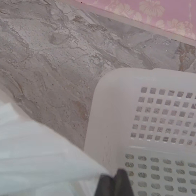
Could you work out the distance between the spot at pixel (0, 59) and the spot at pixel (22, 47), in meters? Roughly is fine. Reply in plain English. The distance of the spot at pixel (0, 59) from the spot at pixel (22, 47) is about 0.04 m.
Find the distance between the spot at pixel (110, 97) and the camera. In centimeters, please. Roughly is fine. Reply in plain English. Measured from the camera, the spot at pixel (110, 97) is 26 cm away.
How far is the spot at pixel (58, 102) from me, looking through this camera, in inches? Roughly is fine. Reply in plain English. The depth of the spot at pixel (58, 102) is 14 in.
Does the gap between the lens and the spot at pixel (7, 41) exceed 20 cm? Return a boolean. true
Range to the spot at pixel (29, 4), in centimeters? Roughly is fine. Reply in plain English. The camera is separated from the spot at pixel (29, 4) by 48 cm.
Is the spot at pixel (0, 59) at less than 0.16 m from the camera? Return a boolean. false
